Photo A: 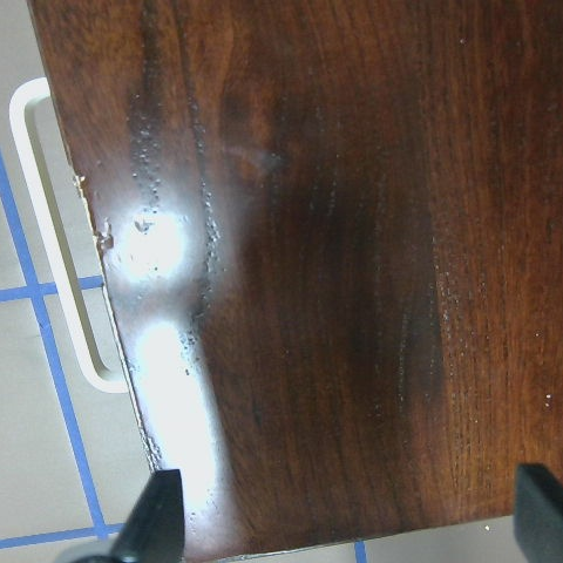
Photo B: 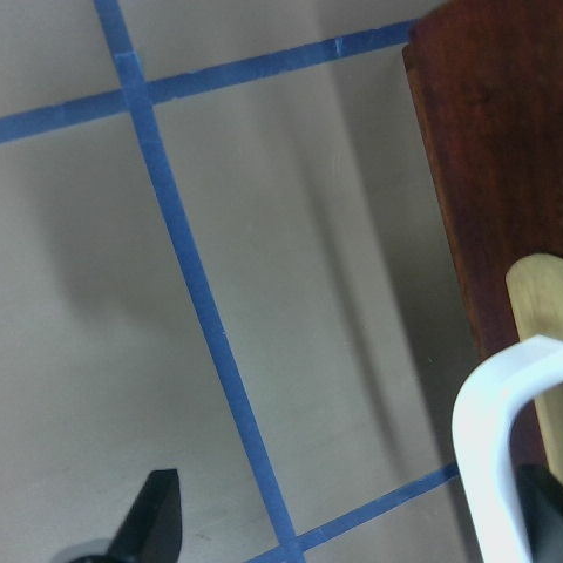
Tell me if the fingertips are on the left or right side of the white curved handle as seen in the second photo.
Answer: left
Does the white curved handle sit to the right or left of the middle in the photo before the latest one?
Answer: left
